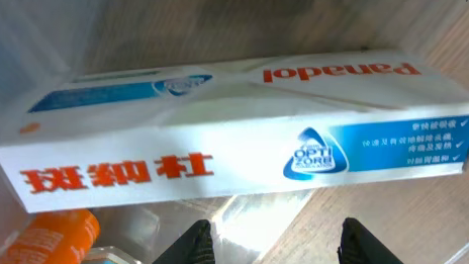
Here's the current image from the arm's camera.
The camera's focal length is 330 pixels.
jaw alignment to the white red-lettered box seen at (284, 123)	0 centimeters right and 4 centimeters up
